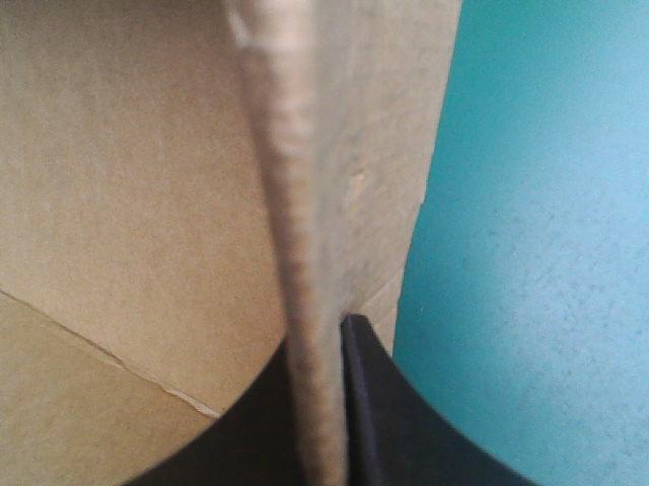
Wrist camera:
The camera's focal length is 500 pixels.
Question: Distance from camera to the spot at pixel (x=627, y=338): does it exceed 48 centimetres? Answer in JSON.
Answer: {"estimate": false}

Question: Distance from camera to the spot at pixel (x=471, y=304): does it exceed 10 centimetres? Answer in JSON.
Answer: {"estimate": true}

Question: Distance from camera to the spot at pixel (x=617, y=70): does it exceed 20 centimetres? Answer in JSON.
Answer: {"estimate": true}

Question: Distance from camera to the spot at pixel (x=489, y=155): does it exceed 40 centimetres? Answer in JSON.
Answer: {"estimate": false}

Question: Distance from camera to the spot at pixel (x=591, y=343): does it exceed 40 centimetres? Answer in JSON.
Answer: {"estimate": false}

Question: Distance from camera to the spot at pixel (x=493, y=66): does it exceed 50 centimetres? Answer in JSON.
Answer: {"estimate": false}

